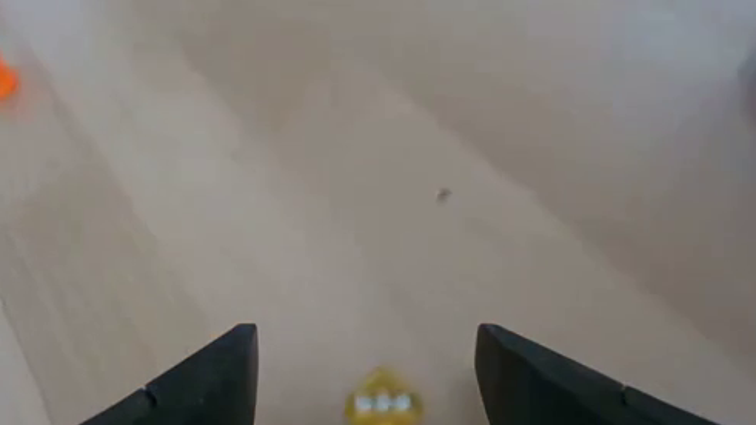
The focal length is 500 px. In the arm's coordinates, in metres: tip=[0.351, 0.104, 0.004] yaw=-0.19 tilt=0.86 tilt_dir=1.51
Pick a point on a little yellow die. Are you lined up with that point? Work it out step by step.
Little yellow die: pixel (382, 413)
Spot straight below the gripper: (380, 367)
Offset right in the picture ≈ 0.000 m
Offset up in the picture ≈ -0.012 m
Picture right, in the arm's axes = (cos(yaw), sin(yaw)) = (cos(-0.19), sin(-0.19)) = (0.982, -0.189)
Picture up, in the arm's axes = (-sin(yaw), cos(yaw)) = (0.189, 0.982)
Move = offset right * picture right + offset up * picture up = 0.000 * (0.982, -0.189) + (-0.012) * (0.189, 0.982) = (-0.002, -0.012) m
Goal = tip + move = (0.351, 0.104) + (-0.002, -0.012) = (0.349, 0.092) m
Distance to move = sqrt((-0.002)^2 + (-0.012)^2) = 0.012 m
Lined up (within 0.02 m)? 0.012 < 0.02, so yes
